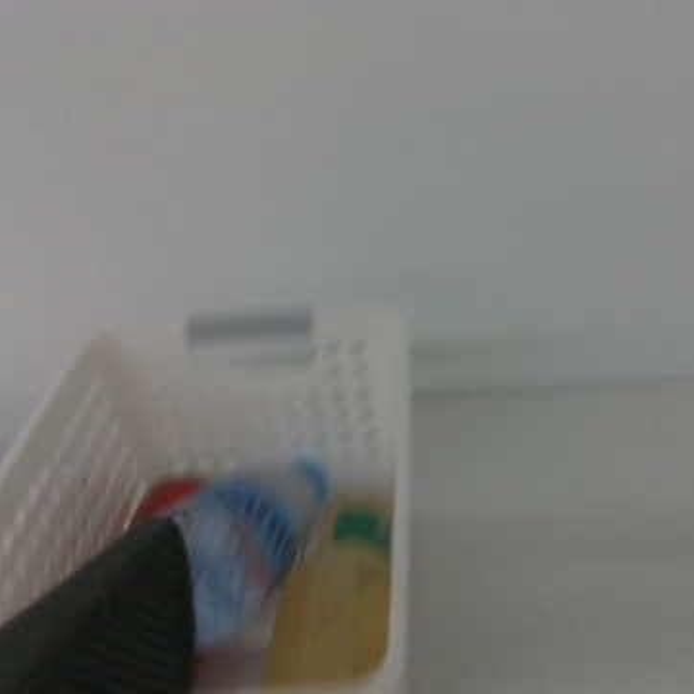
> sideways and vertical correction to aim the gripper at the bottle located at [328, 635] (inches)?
1.9 inches left and 7.4 inches down.
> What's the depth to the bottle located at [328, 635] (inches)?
15.4 inches.
